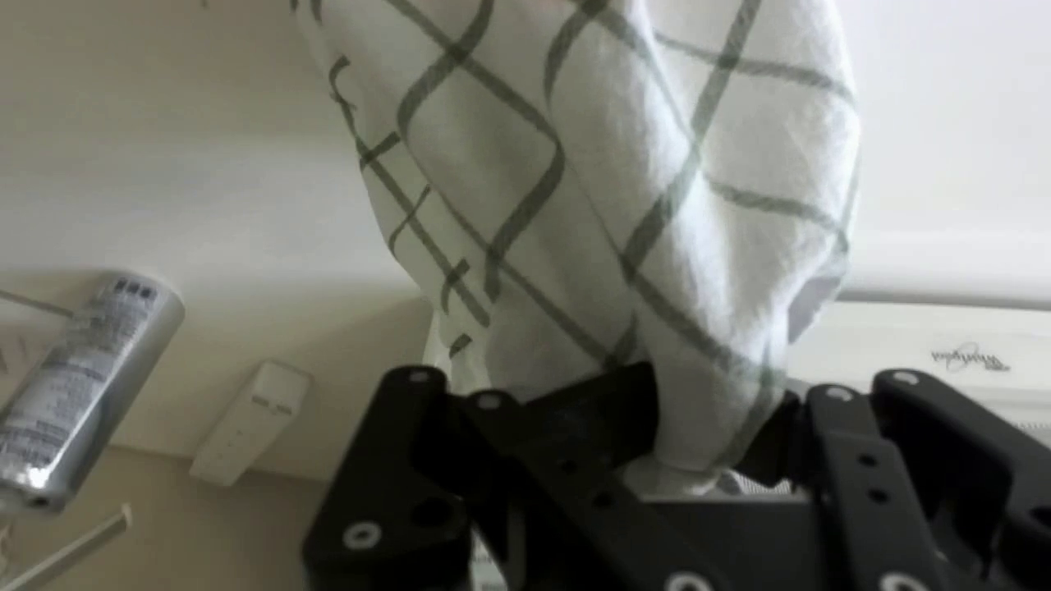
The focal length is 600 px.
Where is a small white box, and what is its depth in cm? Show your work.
Pixel: (250, 423)
Edges: (227, 408), (274, 442)
Apparent size = √((274 - 227)² + (442 - 408)²) = 58 px
True size ≈ 4.9 cm
Distance from the camera = focal length · true size / apparent size = 600 · 4.9 / 58 = 50.7 cm
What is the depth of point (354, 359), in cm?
47.4
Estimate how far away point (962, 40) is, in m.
0.266
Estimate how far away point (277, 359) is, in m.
0.483
